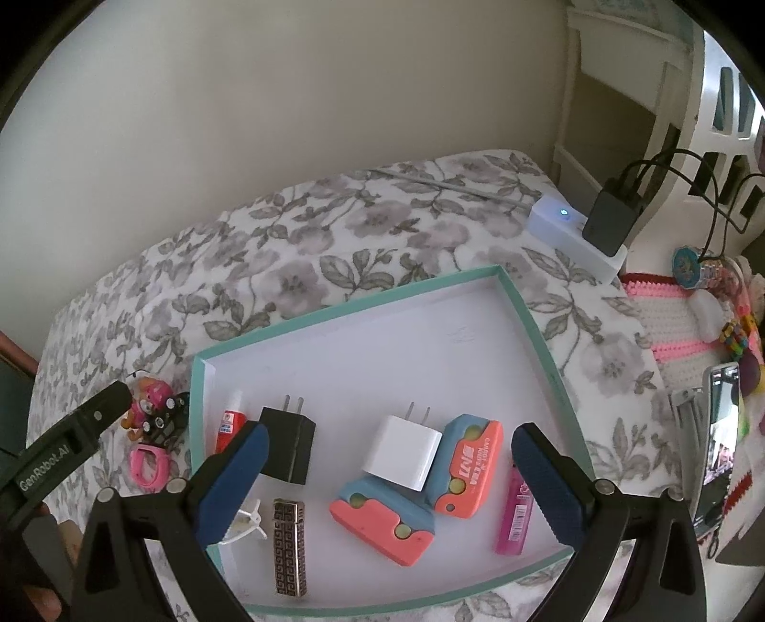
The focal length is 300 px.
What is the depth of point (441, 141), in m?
0.38
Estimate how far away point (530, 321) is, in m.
0.21
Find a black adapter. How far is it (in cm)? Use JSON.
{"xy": [612, 223], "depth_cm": 19.2}
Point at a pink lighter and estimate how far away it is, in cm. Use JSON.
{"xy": [514, 515], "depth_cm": 15.8}
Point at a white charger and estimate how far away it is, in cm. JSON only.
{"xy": [404, 452], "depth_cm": 17.5}
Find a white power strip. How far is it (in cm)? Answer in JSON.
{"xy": [579, 230], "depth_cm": 23.9}
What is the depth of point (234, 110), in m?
0.29
